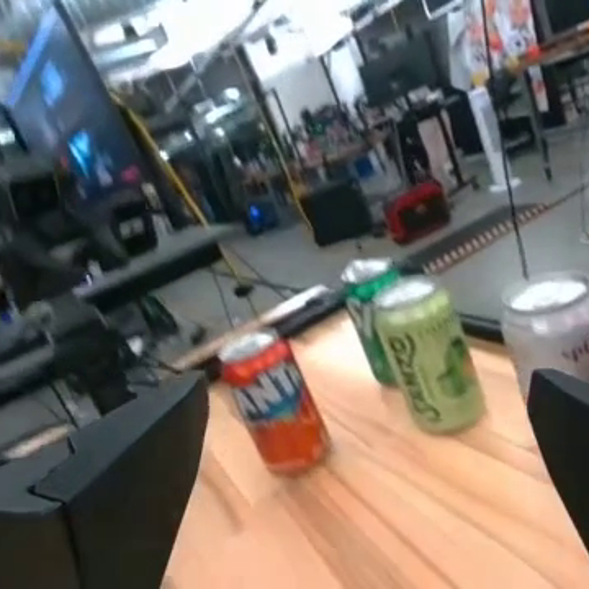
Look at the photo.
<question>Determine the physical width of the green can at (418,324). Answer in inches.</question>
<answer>Best guess: 2.5 in.</answer>
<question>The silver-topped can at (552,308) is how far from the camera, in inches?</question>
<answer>About 12.4 in from the camera.</answer>
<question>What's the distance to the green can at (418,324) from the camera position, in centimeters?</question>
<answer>The camera is 41.0 cm from the green can at (418,324).</answer>
